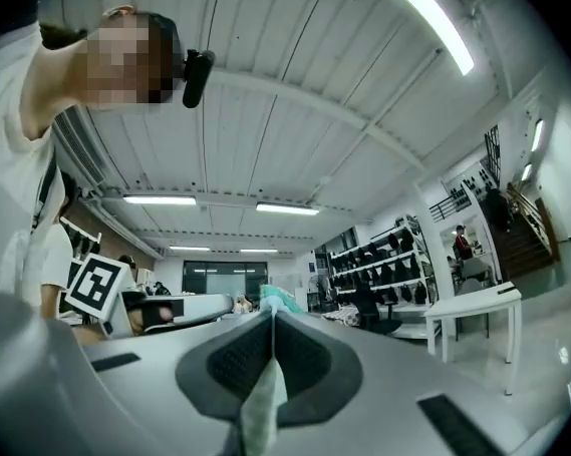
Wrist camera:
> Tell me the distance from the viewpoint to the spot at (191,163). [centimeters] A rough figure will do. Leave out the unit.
191
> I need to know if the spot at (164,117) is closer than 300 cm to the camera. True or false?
True.
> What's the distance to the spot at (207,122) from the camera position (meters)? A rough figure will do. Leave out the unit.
1.43
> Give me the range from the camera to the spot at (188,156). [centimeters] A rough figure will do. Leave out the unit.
178
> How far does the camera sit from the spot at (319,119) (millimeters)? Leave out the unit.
1595
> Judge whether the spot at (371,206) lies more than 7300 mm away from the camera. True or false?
False.
